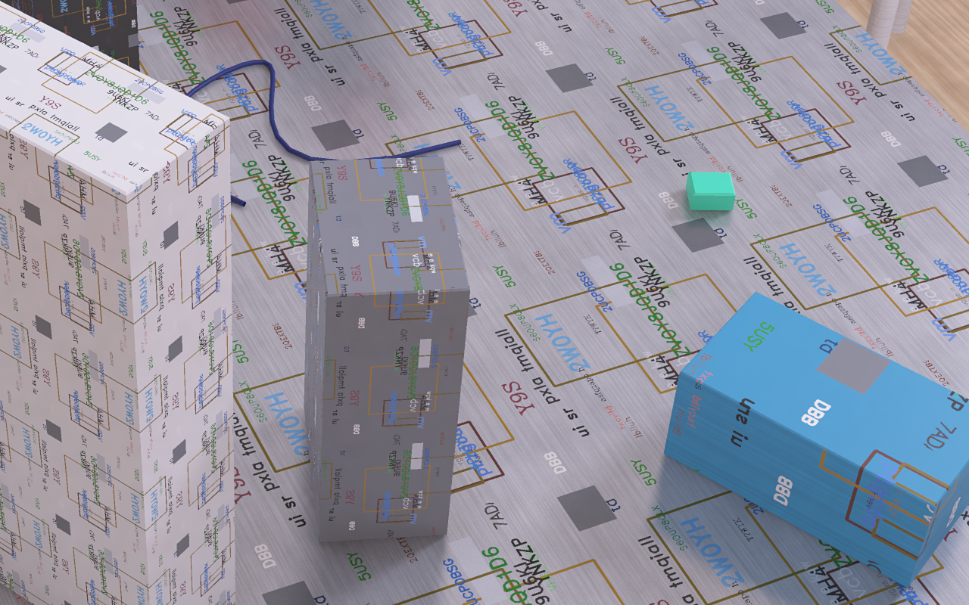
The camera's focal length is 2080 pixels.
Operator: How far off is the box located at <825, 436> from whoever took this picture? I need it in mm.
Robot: ~983 mm
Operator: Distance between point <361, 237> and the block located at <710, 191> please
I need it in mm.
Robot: ~331 mm
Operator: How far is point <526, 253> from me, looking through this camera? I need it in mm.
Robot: ~1151 mm
